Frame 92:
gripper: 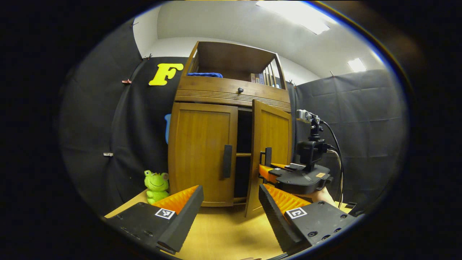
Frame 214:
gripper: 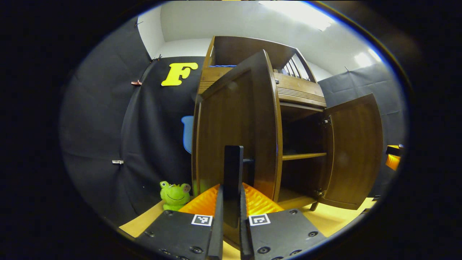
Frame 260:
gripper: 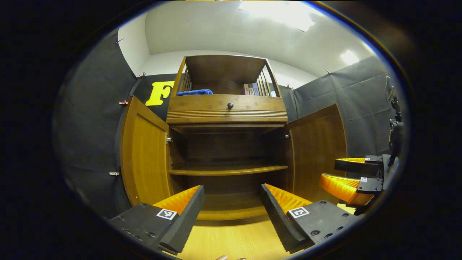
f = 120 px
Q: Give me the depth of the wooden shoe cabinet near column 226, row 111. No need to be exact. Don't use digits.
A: Four hundred ninety-seven millimetres
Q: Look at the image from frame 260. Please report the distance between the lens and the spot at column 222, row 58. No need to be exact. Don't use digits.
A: Seven hundred four millimetres
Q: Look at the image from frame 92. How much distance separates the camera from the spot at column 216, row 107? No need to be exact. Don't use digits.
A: Four hundred seventy-nine millimetres
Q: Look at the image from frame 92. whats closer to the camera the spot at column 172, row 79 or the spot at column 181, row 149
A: The spot at column 181, row 149
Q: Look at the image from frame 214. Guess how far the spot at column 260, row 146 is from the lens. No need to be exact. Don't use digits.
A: One hundred fifty-four millimetres
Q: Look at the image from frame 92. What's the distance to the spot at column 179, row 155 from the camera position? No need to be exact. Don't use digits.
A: Four hundred thirty-three millimetres
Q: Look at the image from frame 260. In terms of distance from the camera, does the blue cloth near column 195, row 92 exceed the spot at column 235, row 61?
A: No
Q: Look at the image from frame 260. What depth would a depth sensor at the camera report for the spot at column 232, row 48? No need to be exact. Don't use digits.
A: One thousand six hundred eighty millimetres
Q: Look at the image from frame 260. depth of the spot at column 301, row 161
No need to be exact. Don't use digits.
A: Four hundred seventeen millimetres
